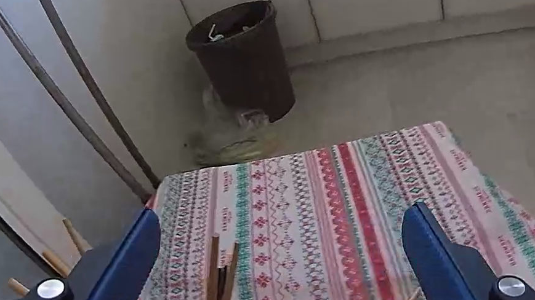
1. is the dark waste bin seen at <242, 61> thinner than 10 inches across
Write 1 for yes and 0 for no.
1
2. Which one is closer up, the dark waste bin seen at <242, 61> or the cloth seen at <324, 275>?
the cloth
